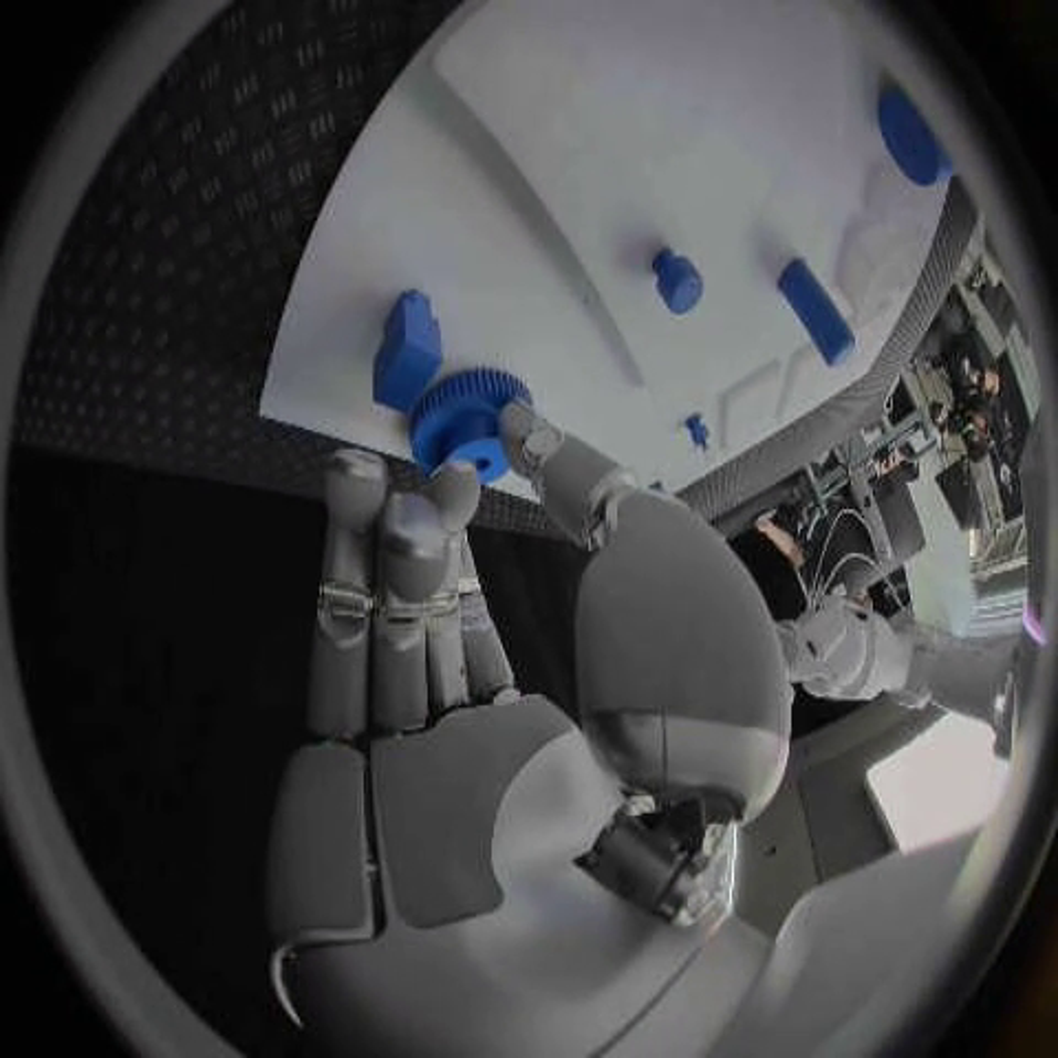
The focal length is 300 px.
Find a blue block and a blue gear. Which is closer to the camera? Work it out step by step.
Blue block: at (408, 353), depth ≈ 6.7 cm
Blue gear: at (457, 417), depth ≈ 11.7 cm
Compare the depths: 6.7 < 11.7
Closer: blue block
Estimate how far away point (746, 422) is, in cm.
21.6
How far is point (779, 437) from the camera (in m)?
0.29
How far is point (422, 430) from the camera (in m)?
0.12
